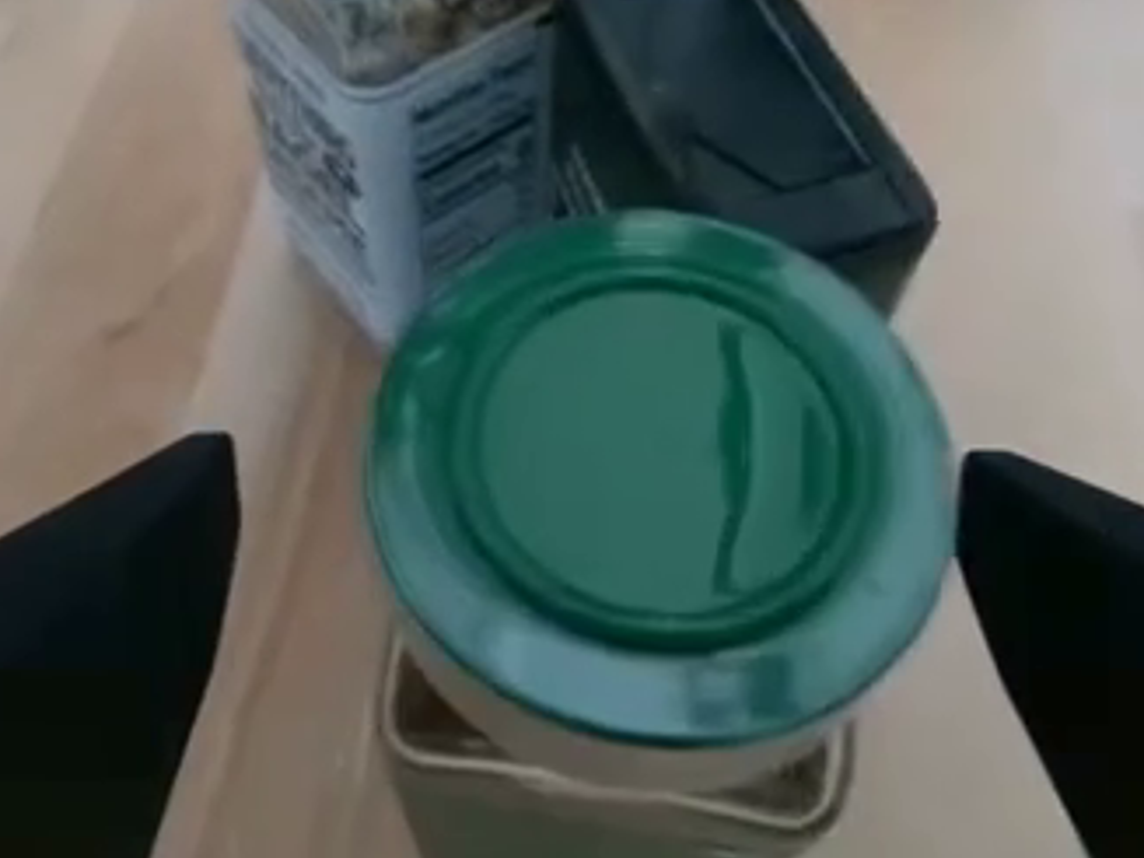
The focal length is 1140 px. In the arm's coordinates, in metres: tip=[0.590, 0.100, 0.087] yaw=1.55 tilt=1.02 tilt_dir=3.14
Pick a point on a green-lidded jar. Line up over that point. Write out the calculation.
Green-lidded jar: at (659, 450)
Going straight down, the gripper lands at: (605, 489)
Gap right in the image ≈ 0.002 m
Gap up in the image ≈ -0.009 m, after correcting for the viewing angle (in raw pixels, the point is above the landing spot)
Image right, in the arm's axes = (cos(yaw), sin(yaw)) = (cos(1.55), sin(1.55)) = (0.021, 1.000)
Image up, in the arm's axes = (-sin(yaw), cos(yaw)) = (-1.000, 0.021)
Move = gap right × image right + gap up × image up = 0.002 × (0.021, 1.000) + (-0.009) × (-1.000, 0.021) = (0.009, 0.002) m
Goal = tip + move = (0.590, 0.100) + (0.009, 0.002) = (0.599, 0.102) m
Distance to move = √(0.009² + 0.002²) = 0.009 m
Already lined up (within 0.02 m)? 0.009 < 0.02, so yes
